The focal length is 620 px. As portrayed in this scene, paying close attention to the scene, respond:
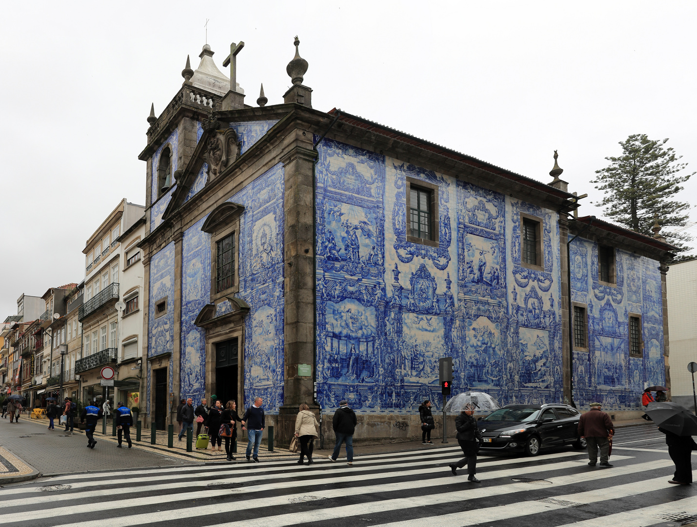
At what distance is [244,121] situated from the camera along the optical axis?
21.7 m

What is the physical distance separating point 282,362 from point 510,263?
403 inches

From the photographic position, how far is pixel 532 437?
14898mm

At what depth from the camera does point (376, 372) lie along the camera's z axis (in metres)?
18.4

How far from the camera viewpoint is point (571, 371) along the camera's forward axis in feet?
82.9

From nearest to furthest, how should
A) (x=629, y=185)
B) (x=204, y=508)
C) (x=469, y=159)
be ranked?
(x=204, y=508), (x=469, y=159), (x=629, y=185)

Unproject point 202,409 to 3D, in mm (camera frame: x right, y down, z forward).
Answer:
(-4465, 4443, 18953)

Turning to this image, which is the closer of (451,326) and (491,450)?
(491,450)

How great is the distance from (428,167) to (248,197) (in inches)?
246

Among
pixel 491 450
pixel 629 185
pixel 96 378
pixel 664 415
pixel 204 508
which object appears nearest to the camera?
pixel 204 508

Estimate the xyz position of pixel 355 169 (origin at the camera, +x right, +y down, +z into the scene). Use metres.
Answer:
(0.23, -2.92, 19.31)

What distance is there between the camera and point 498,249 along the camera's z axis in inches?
906

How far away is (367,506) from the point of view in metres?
8.39

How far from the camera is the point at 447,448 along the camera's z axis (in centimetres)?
1717

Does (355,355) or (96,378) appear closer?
(355,355)

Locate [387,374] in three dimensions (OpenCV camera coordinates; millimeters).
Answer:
(1156, 3345, 18641)

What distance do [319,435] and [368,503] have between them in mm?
8356

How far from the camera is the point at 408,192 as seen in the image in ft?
67.3

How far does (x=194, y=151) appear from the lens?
82.5ft

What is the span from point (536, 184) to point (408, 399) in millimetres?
10716

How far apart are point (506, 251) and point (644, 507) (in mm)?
15403

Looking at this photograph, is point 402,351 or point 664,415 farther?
point 402,351

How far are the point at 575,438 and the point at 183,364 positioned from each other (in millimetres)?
15200
